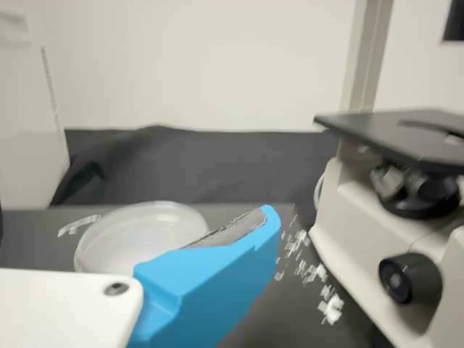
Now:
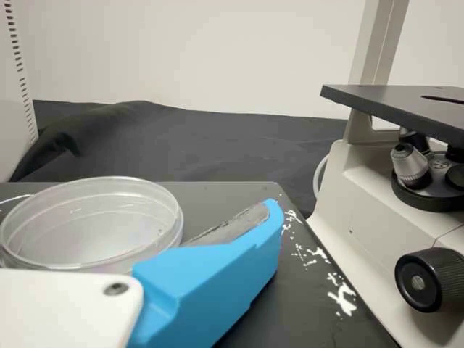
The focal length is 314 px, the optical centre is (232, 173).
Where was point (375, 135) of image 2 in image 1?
[363, 154]
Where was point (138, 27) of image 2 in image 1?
[152, 58]
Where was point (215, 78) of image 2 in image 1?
[223, 100]
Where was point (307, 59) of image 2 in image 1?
[308, 78]
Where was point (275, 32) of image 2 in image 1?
[277, 56]
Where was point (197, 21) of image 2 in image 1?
[205, 50]
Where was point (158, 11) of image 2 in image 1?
[169, 43]
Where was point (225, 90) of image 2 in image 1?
[232, 110]
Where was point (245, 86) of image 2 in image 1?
[251, 106]
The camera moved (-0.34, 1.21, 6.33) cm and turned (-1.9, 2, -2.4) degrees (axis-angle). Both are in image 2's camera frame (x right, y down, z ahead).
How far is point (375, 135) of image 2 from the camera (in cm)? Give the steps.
In image 1: (363, 154)
Lens distortion: small
Corrected for the turn = (363, 154) rotated by (1.9, -2, 2.4) degrees = (351, 149)
Disparity in x = 351 - 375 = -24 px
Pixels from centre = 351 - 232 = 119 px
Depth = (focal length × move right - pixels from centre × move ahead) / disparity = (314 × (-0.34) - 119 × 6.33) / (-24) = (-106.76 - 753.27) / (-24) = -860.03 / (-24) = 35.8 cm
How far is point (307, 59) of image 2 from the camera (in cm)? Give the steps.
In image 1: (308, 78)
Lens distortion: small
Corrected for the turn = (308, 78) rotated by (1.9, -2, 2.4) degrees = (301, 70)
Disparity in y = 70 - 59 = 11 px
Pixels from centre = 70 - 173 = -103 px
Depth = (focal length × move down - pixels from centre × move ahead) / disparity = (314 × 1.21 - (-103) × 6.33) / 11 = (379.94 - (-651.99)) / 11 = 1031.93 / 11 = 93.8 cm
